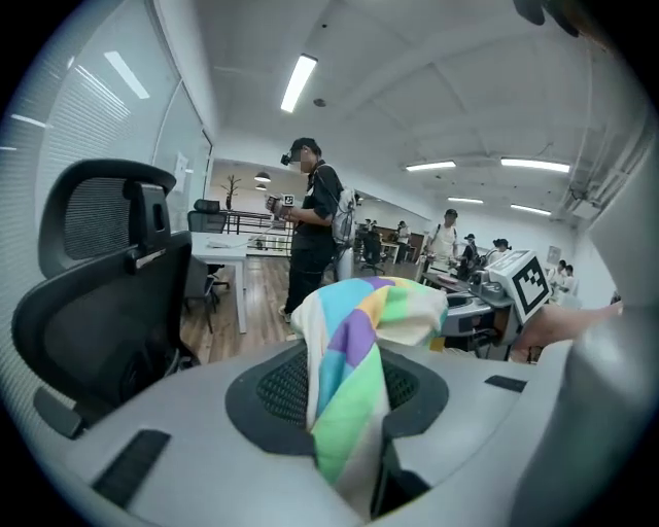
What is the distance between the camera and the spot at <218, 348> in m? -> 1.00
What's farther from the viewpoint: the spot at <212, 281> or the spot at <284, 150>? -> spot at <284, 150>
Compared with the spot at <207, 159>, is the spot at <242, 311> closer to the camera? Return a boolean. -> true
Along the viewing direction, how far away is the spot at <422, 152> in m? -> 3.17
